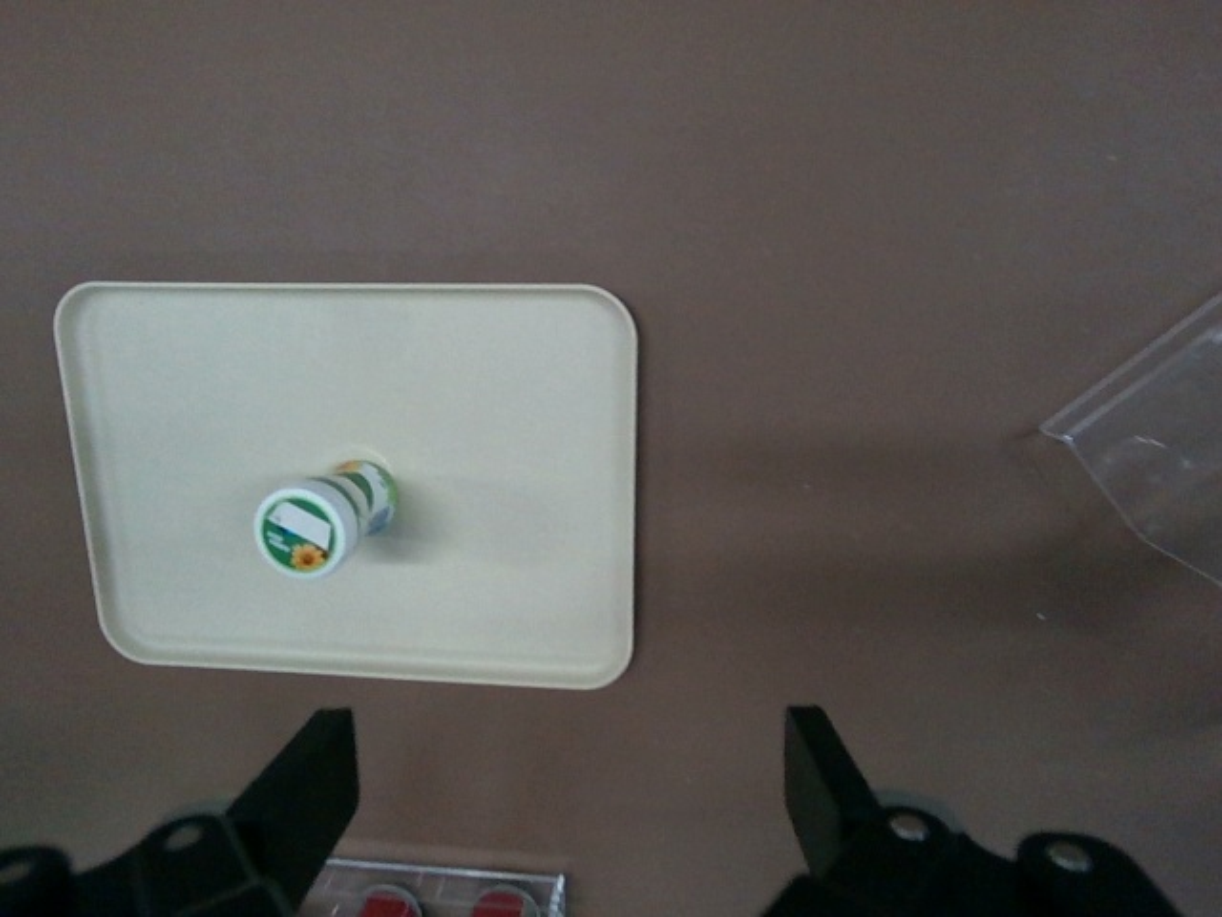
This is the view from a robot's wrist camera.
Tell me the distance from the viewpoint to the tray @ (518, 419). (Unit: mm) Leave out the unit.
474

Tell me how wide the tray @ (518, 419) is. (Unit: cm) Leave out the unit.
27.2

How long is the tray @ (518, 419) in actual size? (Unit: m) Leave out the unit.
0.383

